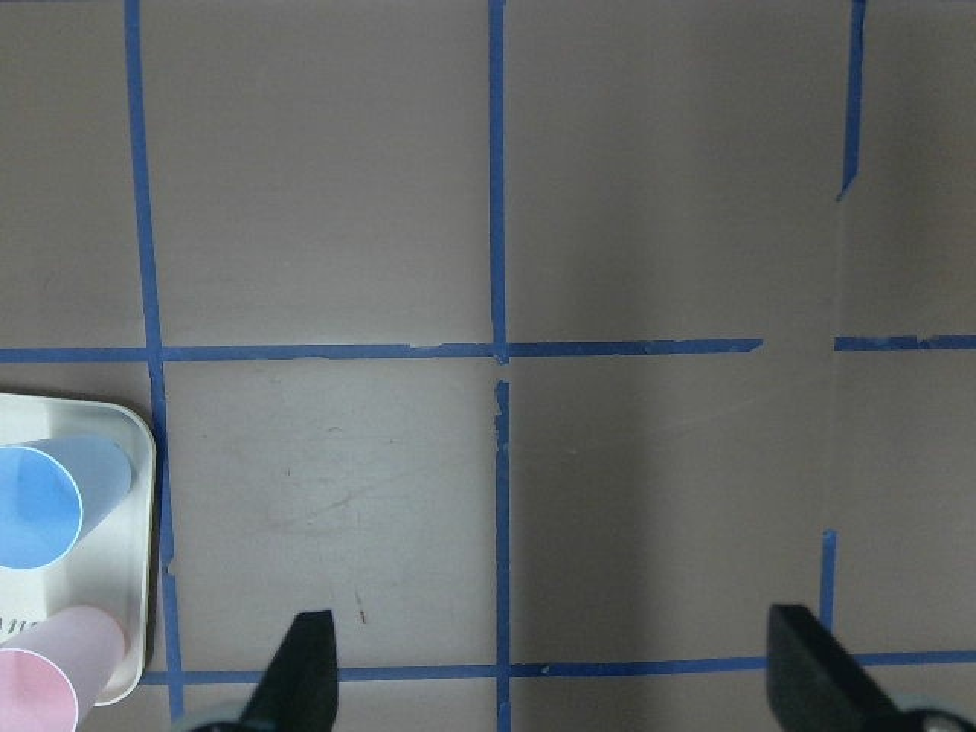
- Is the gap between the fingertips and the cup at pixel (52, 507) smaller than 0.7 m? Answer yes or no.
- yes
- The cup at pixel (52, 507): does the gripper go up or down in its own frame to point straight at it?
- down
